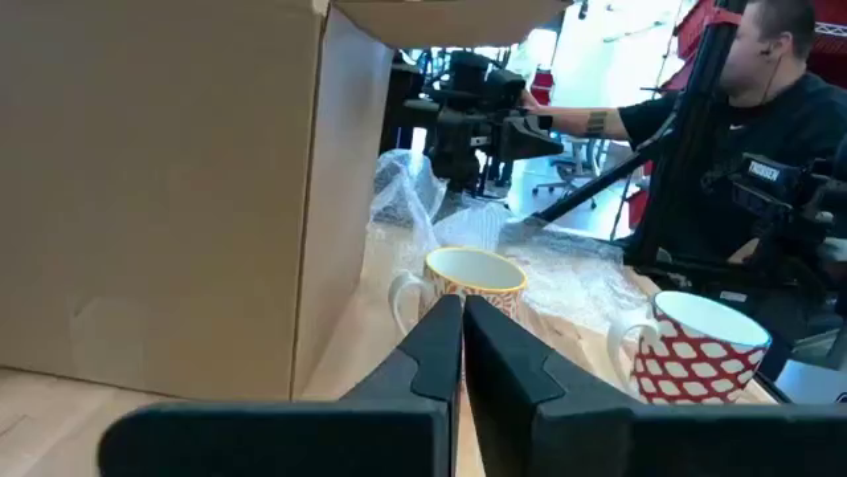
Estimate the camera's range to the mug located at x=704, y=345. (Unit: millimetres) Answer: 337 millimetres.
How far must the arm move sideways so the gripper is aligned with the mug located at x=704, y=345, in millimetres? Answer: Right 210 millimetres.
How much do I need to move up or down, in my own frame, to center the gripper on the mug located at x=704, y=345, in millimetres? Answer: Down 136 millimetres.
